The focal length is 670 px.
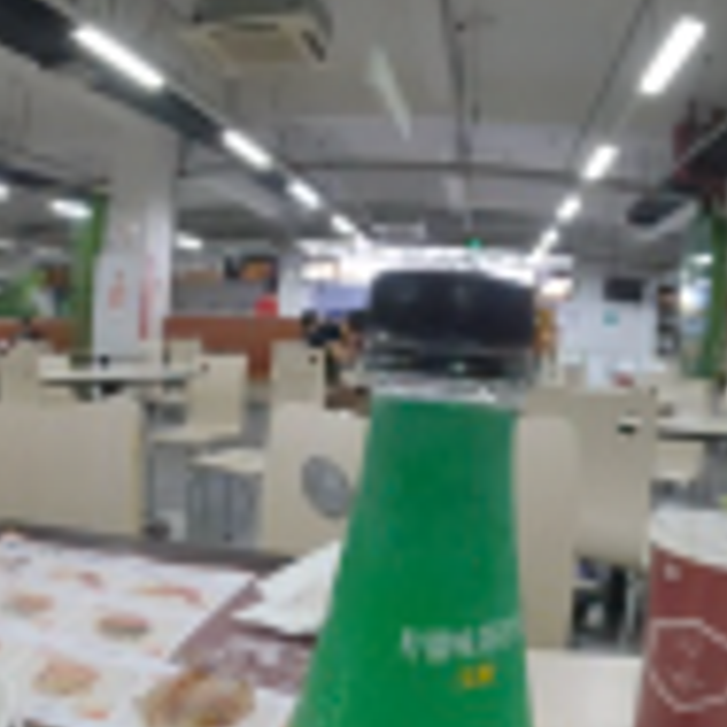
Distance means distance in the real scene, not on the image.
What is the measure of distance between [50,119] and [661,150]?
6.139m

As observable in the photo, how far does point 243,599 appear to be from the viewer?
0.468 m

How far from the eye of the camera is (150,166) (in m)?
6.722

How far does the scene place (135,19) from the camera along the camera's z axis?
4.607 metres

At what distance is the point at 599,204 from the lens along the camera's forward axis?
751.7cm

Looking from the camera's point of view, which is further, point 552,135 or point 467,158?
point 467,158

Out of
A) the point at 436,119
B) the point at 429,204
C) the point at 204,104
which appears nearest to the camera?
the point at 204,104

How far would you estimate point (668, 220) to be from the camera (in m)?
6.991

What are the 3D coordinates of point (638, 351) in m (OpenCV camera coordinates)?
(3.049, -0.217, 7.160)

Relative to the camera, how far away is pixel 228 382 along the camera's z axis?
3248 millimetres

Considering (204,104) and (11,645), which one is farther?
(204,104)

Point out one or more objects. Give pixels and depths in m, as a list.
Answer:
- tray (65, 630): 0.394 m

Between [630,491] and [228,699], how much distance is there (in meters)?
1.356

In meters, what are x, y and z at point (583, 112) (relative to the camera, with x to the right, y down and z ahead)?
(1.997, -2.453, 5.842)

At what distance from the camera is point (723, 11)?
145.92 inches

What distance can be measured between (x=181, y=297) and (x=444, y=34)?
432.6 cm

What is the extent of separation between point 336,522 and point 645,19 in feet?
15.590

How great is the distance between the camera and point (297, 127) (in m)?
6.699
